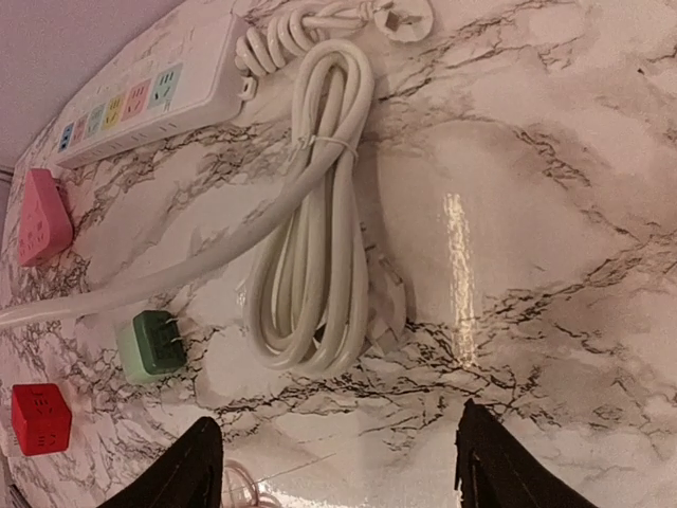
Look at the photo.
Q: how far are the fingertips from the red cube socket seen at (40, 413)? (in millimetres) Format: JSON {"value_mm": 377}
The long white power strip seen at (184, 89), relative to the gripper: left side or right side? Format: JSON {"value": "left"}
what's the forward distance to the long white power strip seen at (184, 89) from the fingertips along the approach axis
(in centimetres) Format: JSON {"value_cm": 18.8}
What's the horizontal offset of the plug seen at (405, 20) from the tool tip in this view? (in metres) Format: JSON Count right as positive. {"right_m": 0.040}
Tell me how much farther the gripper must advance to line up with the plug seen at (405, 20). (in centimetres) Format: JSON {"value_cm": 14.0}
